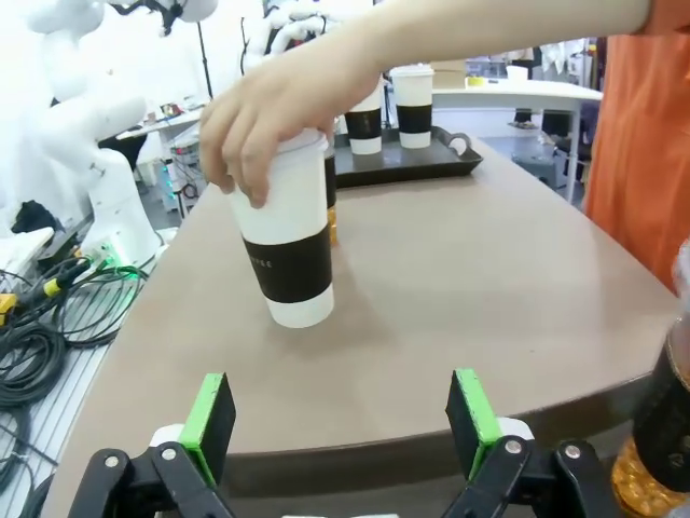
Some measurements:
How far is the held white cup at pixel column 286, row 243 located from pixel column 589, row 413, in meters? They're about 0.250 m apart.
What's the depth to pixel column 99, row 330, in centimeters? 60.5 cm.
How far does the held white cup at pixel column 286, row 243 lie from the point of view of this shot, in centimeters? Approximately 29.6 cm.
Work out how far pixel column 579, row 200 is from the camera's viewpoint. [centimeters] About 253.0 cm from the camera.
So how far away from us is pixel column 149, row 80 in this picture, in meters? Its depth is about 2.143 m.
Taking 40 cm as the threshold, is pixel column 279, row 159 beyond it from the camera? nope
